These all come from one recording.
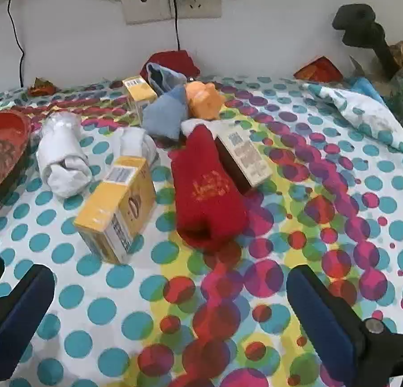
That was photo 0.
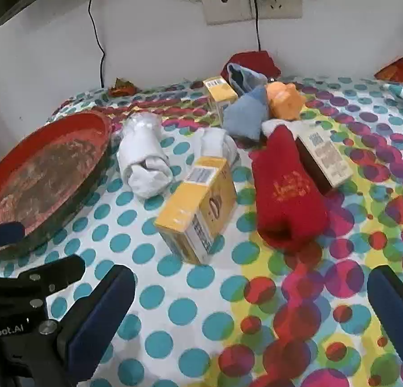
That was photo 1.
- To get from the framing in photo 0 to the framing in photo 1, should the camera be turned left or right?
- Left.
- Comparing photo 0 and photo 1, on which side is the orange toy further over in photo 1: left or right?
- Right.
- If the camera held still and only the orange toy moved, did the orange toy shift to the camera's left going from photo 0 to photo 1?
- No.
